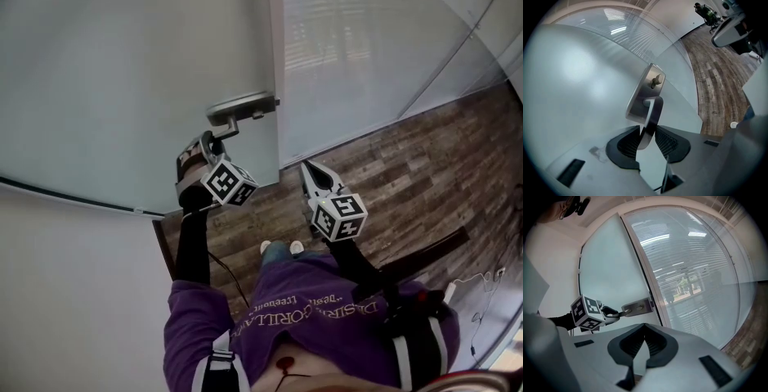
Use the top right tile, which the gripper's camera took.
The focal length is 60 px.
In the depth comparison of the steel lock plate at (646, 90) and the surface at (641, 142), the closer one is the surface at (641, 142).
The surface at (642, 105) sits 13.5cm from the camera.
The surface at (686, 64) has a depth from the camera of 92.8cm.
